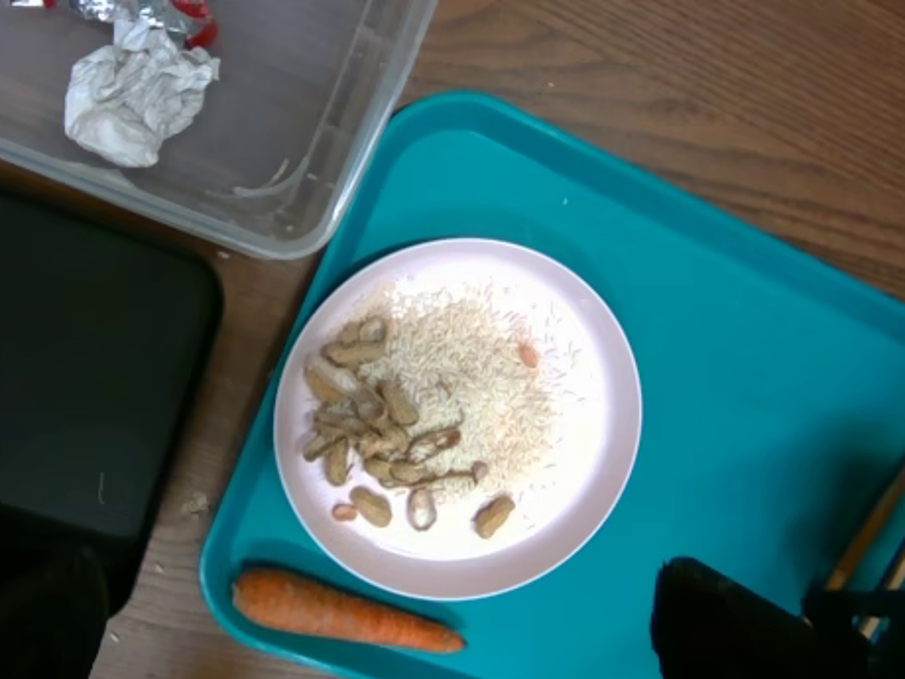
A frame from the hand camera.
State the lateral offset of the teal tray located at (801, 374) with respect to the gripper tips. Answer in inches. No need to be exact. right: 9in
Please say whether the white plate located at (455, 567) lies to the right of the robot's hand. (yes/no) yes
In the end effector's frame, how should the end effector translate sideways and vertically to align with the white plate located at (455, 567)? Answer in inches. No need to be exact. right: 2in / down: 7in
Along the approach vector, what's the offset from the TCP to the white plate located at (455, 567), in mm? ~187mm
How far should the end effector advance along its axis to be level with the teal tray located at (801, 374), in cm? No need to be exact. ~25cm
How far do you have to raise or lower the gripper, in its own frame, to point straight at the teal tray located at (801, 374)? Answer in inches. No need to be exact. down: 4in
